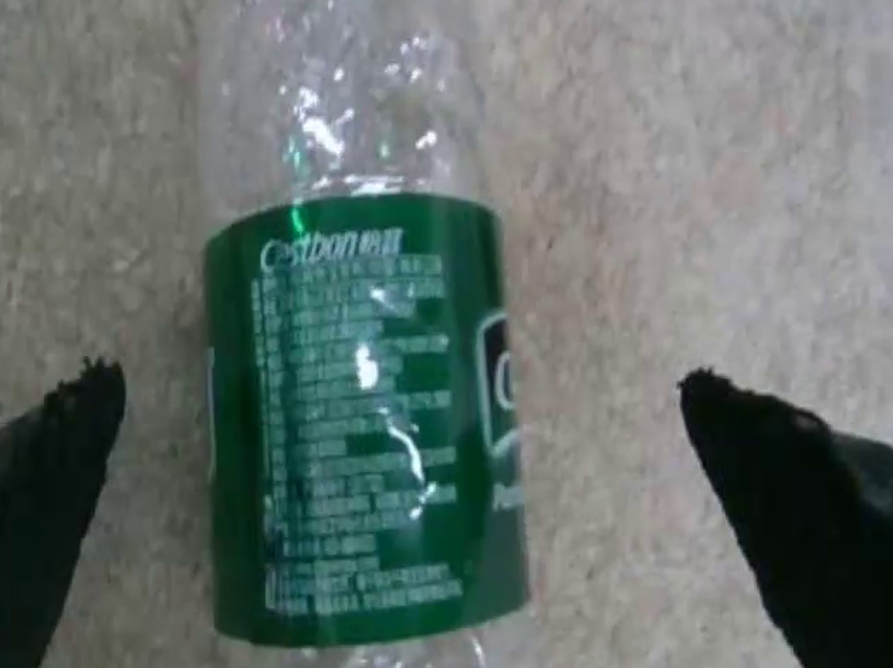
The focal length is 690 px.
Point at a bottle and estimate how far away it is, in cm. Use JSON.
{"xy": [372, 586], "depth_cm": 11.0}
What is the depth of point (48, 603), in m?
0.098
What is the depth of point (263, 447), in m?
0.117
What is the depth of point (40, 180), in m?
0.146
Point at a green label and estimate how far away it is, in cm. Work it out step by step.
Pixel: (362, 413)
Endpoints: (212, 429), (512, 411)
Apparent size = sqrt((512 - 212)^2 + (429 - 411)^2) = 301 px
Actual size: about 5.4 cm
Distance = focal length * actual size / apparent size = 690 * 5.4 / 301 = 12.4 cm
